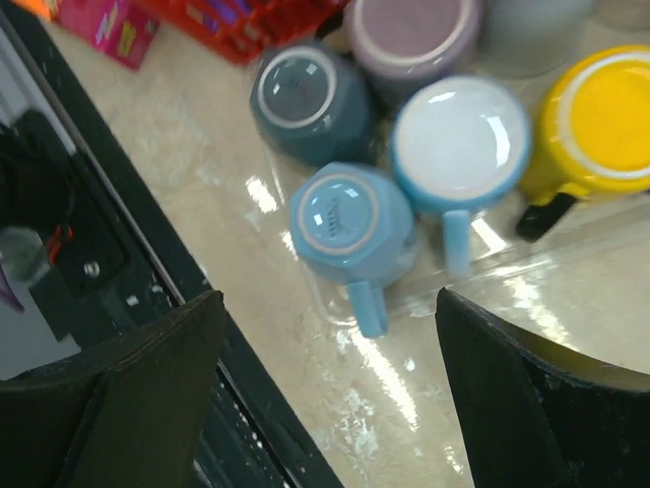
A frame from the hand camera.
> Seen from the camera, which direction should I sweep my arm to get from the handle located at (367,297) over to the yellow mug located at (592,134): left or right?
right
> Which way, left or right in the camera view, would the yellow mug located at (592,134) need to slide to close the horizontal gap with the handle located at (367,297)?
left
